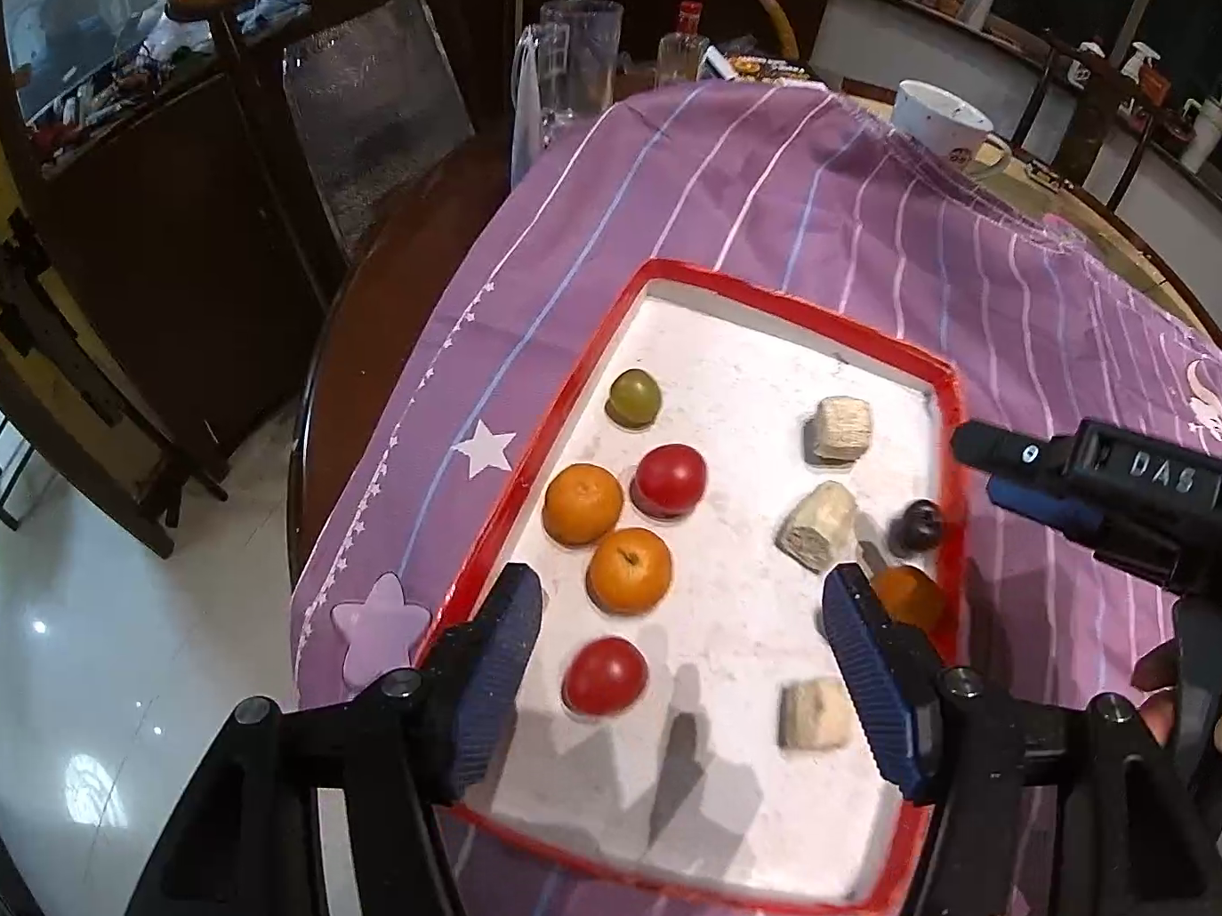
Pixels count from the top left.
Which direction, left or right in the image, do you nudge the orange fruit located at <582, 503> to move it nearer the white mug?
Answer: Right.
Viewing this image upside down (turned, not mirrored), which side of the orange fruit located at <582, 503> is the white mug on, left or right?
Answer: Left.
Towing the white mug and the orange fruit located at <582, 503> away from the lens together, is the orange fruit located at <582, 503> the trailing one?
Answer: Yes.
